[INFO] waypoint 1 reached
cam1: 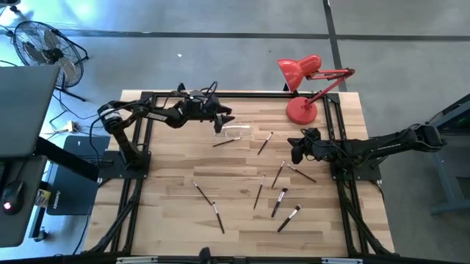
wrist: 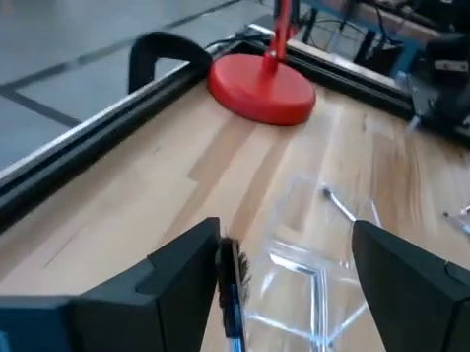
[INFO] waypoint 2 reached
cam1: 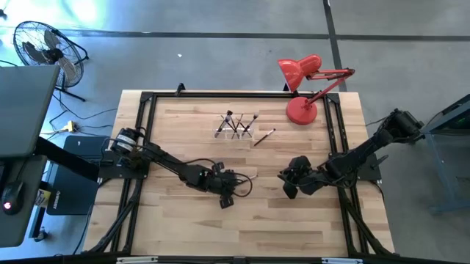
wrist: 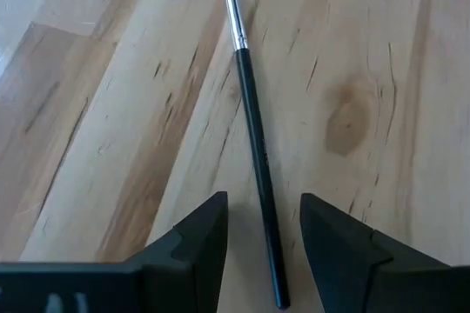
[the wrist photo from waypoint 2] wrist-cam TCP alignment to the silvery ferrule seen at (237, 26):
left 1.3 centimeters; up 6.9 centimeters
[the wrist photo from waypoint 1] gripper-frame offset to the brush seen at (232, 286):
left 1.9 centimeters; down 0.6 centimeters; back 2.0 centimeters
